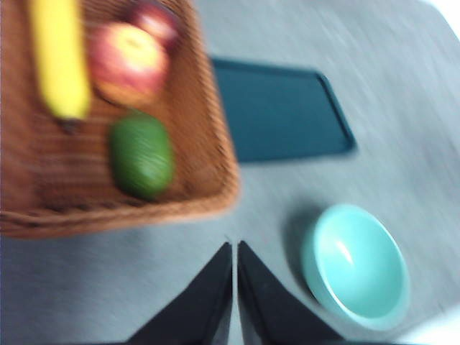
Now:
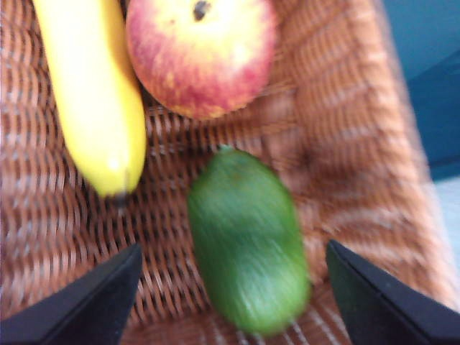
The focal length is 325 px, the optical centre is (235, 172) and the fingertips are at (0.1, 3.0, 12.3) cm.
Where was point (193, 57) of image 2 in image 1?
[130, 61]
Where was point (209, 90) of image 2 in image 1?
[135, 78]
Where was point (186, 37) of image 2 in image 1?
[128, 52]
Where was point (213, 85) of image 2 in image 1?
[137, 76]
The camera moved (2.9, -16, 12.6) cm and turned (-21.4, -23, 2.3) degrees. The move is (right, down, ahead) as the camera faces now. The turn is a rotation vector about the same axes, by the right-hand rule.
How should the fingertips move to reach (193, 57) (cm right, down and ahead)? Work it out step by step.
Match in image 1: (130, 61)
Lens distortion: small
Corrected for the turn = (130, 61) rotated by (21.4, 23, -2.3) degrees = (250, -89)
Disparity in y = -89 − 57 = -146 px
Pixels from centre = -89 − 172 = -261 px
Depth = (focal length × move down − pixels from centre × move ahead) ÷ disparity = (325 × (-16) − (-261) × 12.6) ÷ (-146) = (-5200 − (-3288.6)) ÷ (-146) = -1911.4 ÷ (-146) = 13.1 cm
Right of the camera = (x − centre x) × depth ÷ focal length = (193 − 235) × 13.1 ÷ 325 = -1.7 cm
Down from the camera = (y − centre y) × depth ÷ focal length = (57 − 172) × 13.1 ÷ 325 = -4.6 cm
From the fingertips = (right, down, depth) − fingertips = (-1.7, -4.6, 13.1) − (0.1, 3.0, 12.3) = (-1.8, -7.6, 0.8) cm
Between the fingers? no
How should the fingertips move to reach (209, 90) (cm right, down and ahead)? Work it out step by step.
Match in image 1: (135, 78)
Lens distortion: small
Corrected for the turn = (135, 78) rotated by (21.4, 23, -2.3) degrees = (257, -67)
Disparity in y = -67 − 90 = -157 px
Pixels from centre = -67 − 172 = -239 px
Depth = (focal length × move down − pixels from centre × move ahead) ÷ disparity = (325 × (-16) − (-239) × 12.6) ÷ (-157) = (-5200 − (-3011.4)) ÷ (-157) = -2188.6 ÷ (-157) = 13.9 cm
Right of the camera = (x − centre x) × depth ÷ focal length = (209 − 235) × 13.9 ÷ 325 = -1.1 cm
Down from the camera = (y − centre y) × depth ÷ focal length = (90 − 172) × 13.9 ÷ 325 = -3.5 cm
From the fingertips = (right, down, depth) − fingertips = (-1.1, -3.5, 13.9) − (0.1, 3.0, 12.3) = (-1.2, -6.5, 1.6) cm
Between the fingers? no
